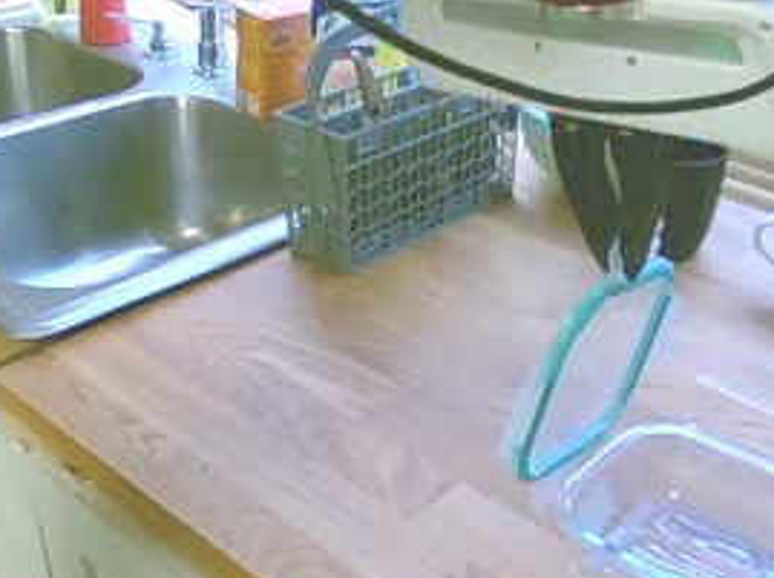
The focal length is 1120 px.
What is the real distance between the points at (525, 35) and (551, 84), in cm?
2.5
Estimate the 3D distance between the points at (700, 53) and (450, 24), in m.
0.12
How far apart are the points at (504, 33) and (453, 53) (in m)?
0.03
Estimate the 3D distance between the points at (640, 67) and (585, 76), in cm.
2.8
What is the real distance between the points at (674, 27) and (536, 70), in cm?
7.2
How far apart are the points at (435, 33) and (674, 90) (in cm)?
11.8
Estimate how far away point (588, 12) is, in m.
0.47
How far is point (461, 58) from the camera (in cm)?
51.8
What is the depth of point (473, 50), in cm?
51.0
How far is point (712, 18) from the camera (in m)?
0.43
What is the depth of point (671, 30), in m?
0.45
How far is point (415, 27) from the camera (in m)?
0.52
